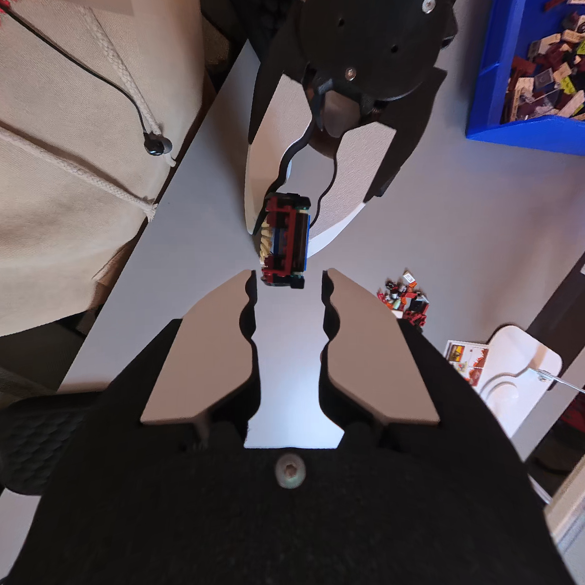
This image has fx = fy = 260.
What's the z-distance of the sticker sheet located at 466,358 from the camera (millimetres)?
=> The camera is 415 millimetres from the sticker sheet located at 466,358.
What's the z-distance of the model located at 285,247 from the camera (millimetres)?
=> The camera is 143 millimetres from the model located at 285,247.
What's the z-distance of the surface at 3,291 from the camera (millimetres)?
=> The camera is 193 millimetres from the surface at 3,291.
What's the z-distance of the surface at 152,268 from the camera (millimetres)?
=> The camera is 296 millimetres from the surface at 152,268.
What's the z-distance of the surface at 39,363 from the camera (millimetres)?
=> The camera is 362 millimetres from the surface at 39,363.
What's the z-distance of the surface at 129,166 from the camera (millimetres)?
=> The camera is 208 millimetres from the surface at 129,166.
